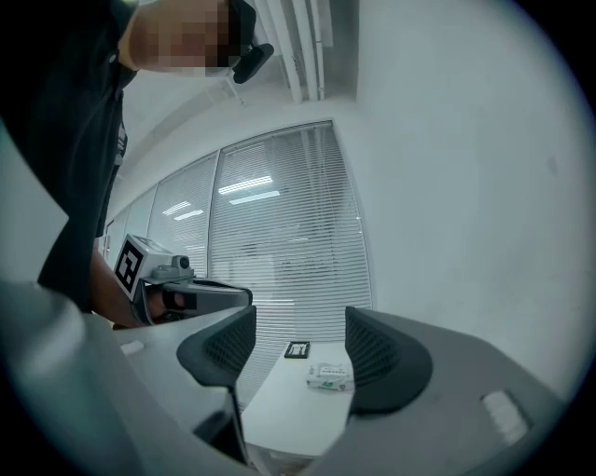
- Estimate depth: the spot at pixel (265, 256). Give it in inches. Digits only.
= 37.0
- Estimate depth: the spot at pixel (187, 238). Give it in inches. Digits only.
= 43.8
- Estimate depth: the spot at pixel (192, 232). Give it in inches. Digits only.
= 43.7
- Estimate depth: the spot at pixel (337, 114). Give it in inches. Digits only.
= 41.0
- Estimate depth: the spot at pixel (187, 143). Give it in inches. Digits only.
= 58.3
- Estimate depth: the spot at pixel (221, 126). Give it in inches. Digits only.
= 53.1
